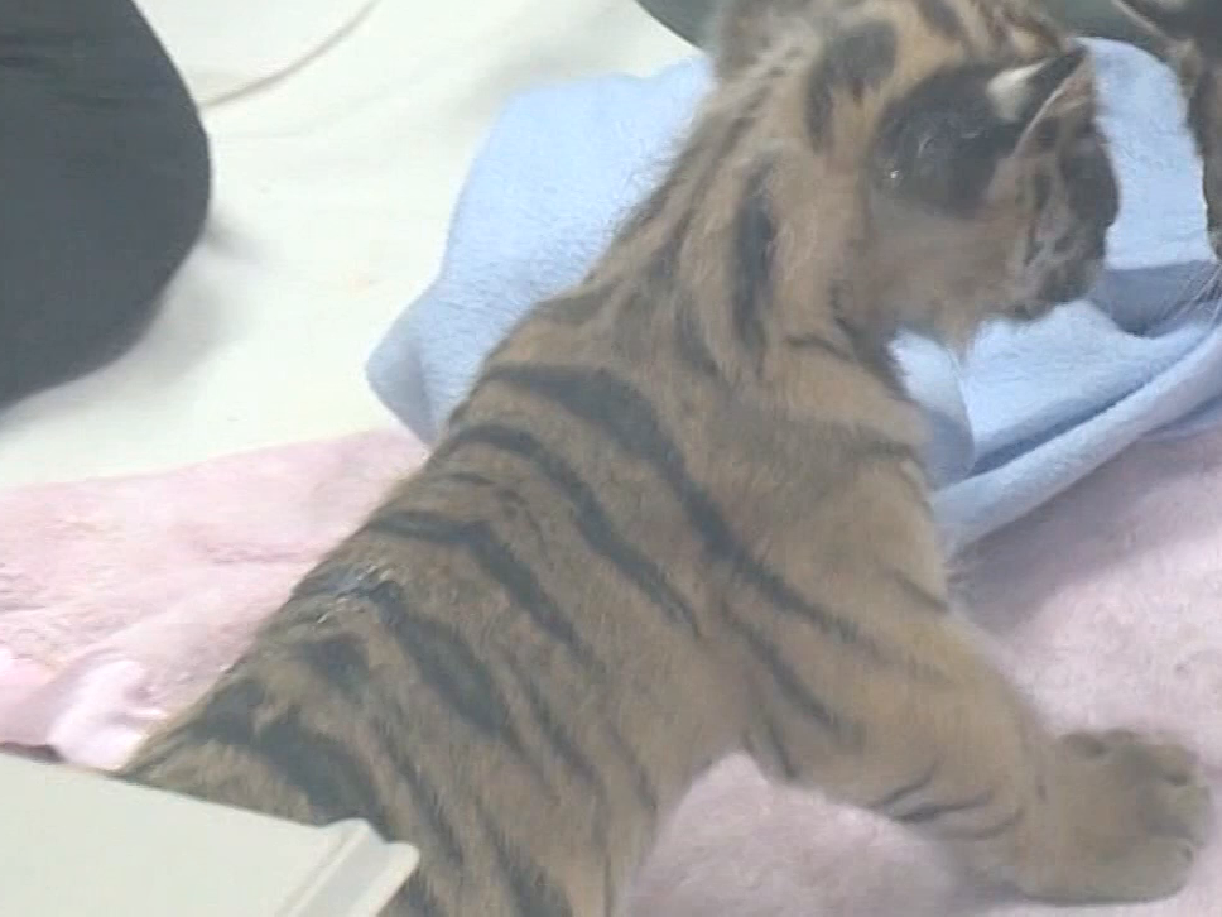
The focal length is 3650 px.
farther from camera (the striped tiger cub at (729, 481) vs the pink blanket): The pink blanket.
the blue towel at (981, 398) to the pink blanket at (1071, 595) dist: 66 mm.
